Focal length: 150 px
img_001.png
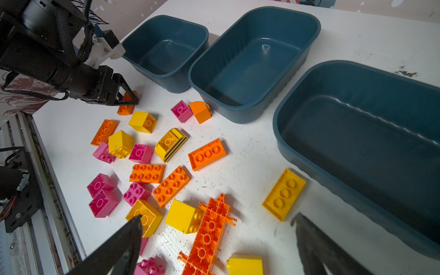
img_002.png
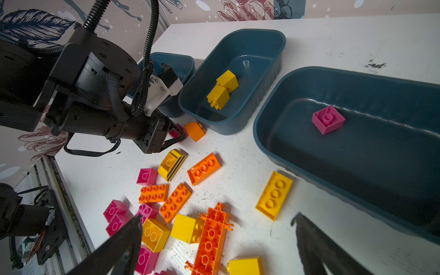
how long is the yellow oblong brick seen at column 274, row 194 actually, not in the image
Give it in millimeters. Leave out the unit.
63

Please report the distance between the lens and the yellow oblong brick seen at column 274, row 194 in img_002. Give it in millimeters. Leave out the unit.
238

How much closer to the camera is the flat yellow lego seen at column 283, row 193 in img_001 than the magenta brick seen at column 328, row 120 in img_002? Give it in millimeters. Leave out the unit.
35

